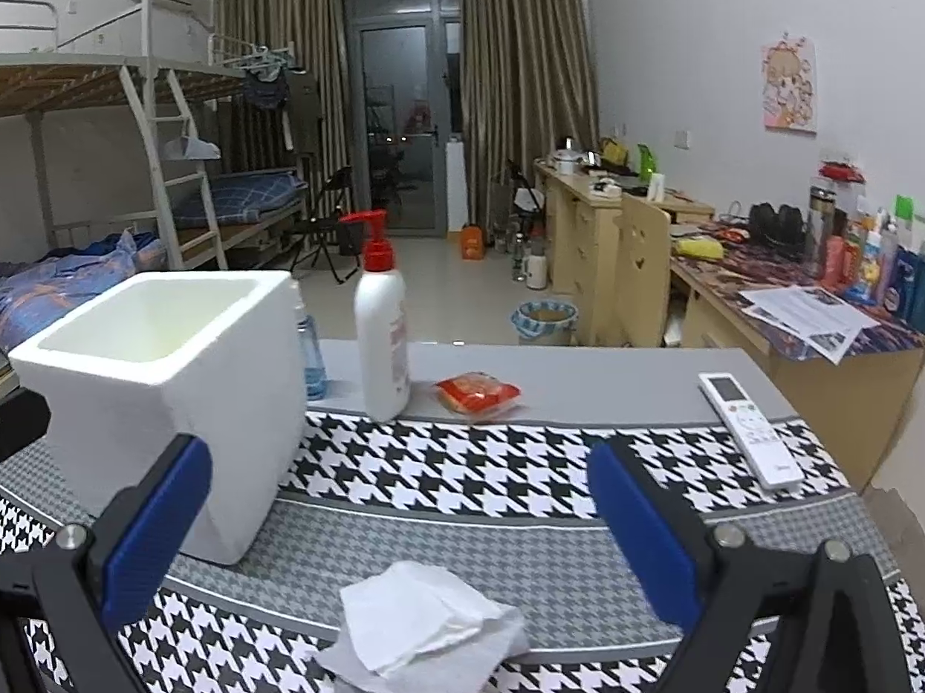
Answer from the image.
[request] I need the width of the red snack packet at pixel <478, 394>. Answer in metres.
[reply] 0.069 metres
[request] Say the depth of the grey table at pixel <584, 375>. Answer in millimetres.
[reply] 491 millimetres
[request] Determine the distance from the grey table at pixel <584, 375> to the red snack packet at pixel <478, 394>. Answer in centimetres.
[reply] 14.8 centimetres
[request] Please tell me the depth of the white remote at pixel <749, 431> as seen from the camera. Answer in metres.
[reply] 0.330 metres
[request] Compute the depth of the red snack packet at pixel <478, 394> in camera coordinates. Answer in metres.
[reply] 0.435 metres
